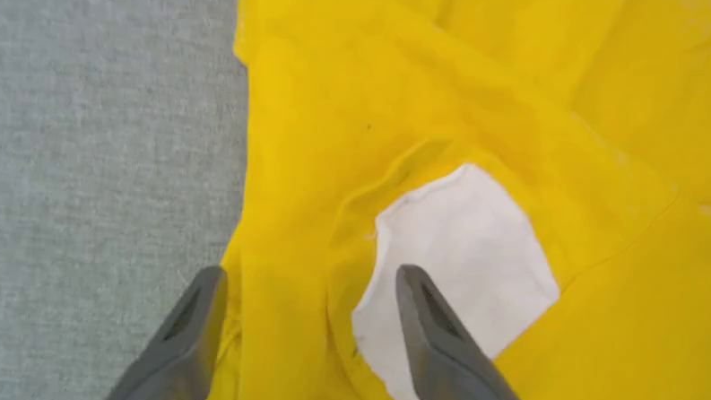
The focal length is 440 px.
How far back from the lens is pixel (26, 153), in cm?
11.3 centimetres

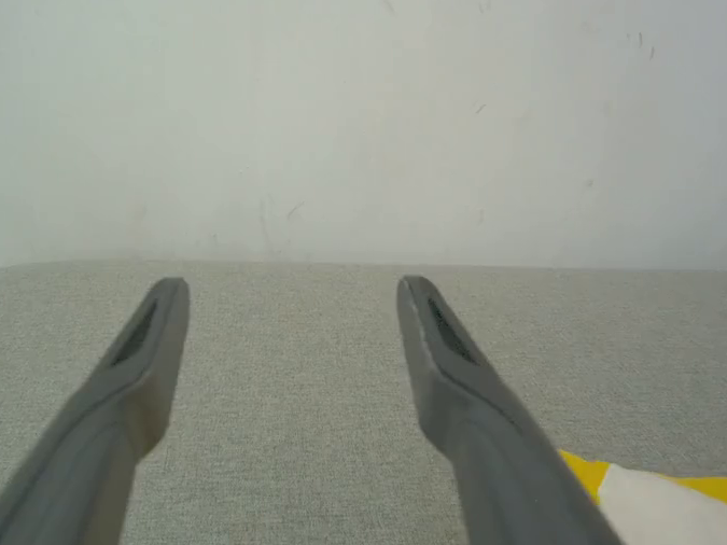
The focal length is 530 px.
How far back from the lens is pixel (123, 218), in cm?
60.2 centimetres

